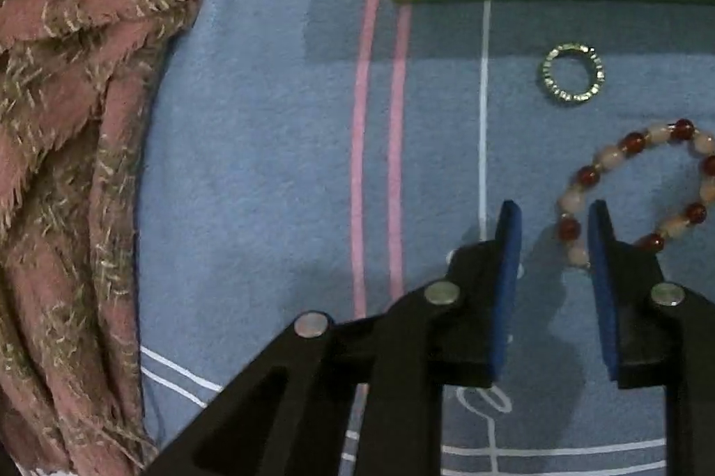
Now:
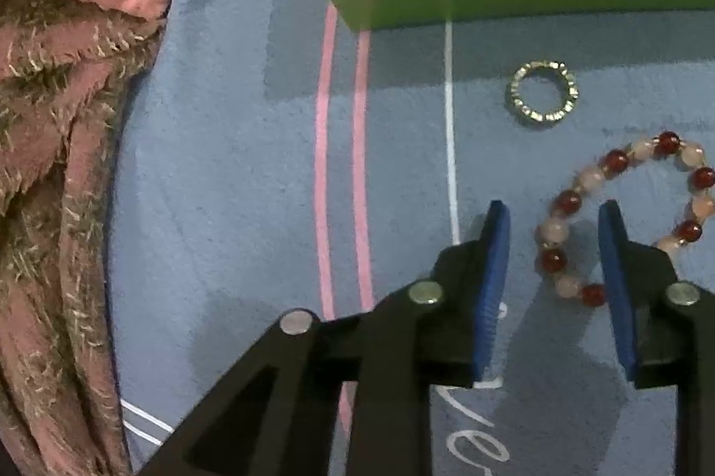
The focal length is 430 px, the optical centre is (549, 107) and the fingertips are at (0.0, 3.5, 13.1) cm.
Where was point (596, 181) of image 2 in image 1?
[615, 160]
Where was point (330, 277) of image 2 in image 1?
[362, 235]
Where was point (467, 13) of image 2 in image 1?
out of view
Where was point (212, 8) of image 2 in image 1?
out of view
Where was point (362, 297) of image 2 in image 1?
[391, 255]
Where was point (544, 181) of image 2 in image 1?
[568, 156]
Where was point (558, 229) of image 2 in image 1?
[576, 201]
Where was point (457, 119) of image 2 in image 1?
[491, 92]
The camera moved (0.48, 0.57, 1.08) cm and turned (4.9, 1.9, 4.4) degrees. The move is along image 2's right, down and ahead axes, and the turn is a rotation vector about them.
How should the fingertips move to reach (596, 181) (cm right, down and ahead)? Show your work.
Match in image 1: (615, 160)
Lens distortion: small
With the camera's turn undone = (615, 160) rotated by (-4.9, -1.9, -4.4) degrees = (607, 193)
Parallax in y = 193 - 181 = 12 px
Pixels from centre = 193 - 107 = 86 px
Depth = (focal length · move down - pixels from centre · move ahead) / parallax = (430 · 0.57 - 86 · 1.08) / 12 = (245.1 - 92.88) / 12 = 152.22 / 12 = 12.7 cm
Right of the camera = (x - centre x) · depth / focal length = (596 - 549) · 12.7 / 430 = 1.4 cm
Down from the camera = (y - centre y) · depth / focal length = (181 - 107) · 12.7 / 430 = 2.2 cm
Offset = (right, down, depth) - fingertips = (1.4, 2.2, 12.7) - (0.0, 3.5, 13.1) = (1.4, -1.3, -0.4) cm
Would the fingertips close on that exact spot? maybe
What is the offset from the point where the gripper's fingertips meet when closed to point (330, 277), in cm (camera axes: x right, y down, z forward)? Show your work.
Match in image 1: (362, 235)
Lens distortion: too large to triangulate
Depth ≈ 11.7 cm
Right of the camera ≈ -7.0 cm
Down from the camera ≈ 5.5 cm
Offset = (right, down, depth) - fingertips = (-7.0, 5.5, 11.7) - (0.0, 3.5, 13.1) = (-7.0, 2.0, -1.4) cm
Would the fingertips close on that exact spot? no
